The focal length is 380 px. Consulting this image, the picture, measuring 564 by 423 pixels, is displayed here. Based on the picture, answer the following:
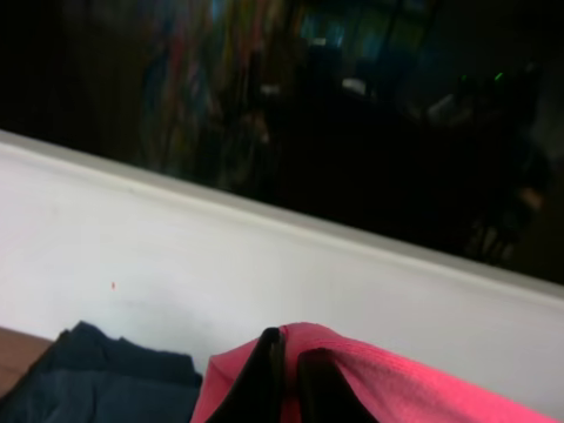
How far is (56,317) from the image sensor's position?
2.371 feet

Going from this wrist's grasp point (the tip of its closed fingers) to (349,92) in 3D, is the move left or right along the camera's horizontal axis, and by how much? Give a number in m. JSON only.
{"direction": "right", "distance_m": 0.100}

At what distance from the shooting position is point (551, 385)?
2.296ft

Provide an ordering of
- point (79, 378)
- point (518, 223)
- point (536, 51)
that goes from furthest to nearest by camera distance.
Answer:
point (518, 223), point (79, 378), point (536, 51)

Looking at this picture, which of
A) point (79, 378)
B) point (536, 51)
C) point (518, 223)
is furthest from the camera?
point (518, 223)

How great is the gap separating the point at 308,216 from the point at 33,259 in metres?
0.489

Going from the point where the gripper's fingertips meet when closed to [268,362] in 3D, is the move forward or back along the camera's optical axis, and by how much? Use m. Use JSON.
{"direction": "back", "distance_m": 0.023}

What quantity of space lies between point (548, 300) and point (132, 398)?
2.287 feet

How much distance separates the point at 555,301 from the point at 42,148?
0.889m

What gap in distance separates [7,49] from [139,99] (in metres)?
0.207

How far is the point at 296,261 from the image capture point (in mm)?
639

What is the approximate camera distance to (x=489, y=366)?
0.692m

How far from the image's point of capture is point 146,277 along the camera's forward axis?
67.3 cm

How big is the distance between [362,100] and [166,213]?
1.168 ft

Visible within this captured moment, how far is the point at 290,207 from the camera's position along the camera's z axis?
0.646m

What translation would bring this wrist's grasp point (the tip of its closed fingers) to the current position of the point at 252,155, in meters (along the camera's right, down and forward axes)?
(-0.049, -0.124, 0.522)

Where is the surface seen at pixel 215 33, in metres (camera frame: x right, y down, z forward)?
(-0.096, -0.258, 0.553)

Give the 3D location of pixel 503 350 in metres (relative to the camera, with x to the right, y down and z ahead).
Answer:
(0.402, 0.253, 0.677)

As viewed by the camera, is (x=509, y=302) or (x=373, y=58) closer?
(x=373, y=58)

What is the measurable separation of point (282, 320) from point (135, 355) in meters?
0.277

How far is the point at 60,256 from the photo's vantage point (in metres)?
0.670

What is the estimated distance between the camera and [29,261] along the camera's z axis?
67.9 cm

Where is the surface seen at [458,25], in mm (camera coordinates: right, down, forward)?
(247, -260, 524)

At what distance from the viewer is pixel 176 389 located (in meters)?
0.616

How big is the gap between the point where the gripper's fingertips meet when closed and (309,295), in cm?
58.1

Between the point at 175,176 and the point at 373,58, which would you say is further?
the point at 175,176

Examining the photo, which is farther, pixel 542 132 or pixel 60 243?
pixel 60 243
